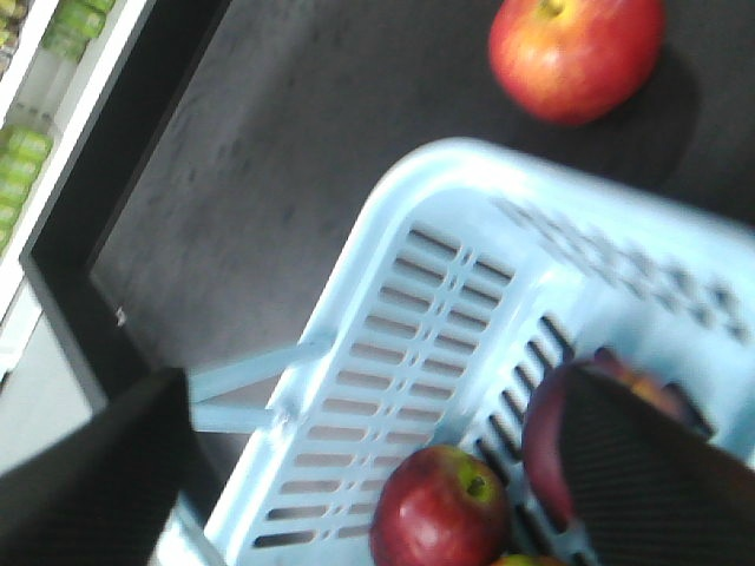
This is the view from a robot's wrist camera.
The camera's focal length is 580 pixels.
From the tips of the fingers, how far is it to the maroon apple at (x=441, y=513)?
=> 21 cm.
From the tips of the fingers, how far is it to the basket?
=> 23 cm.
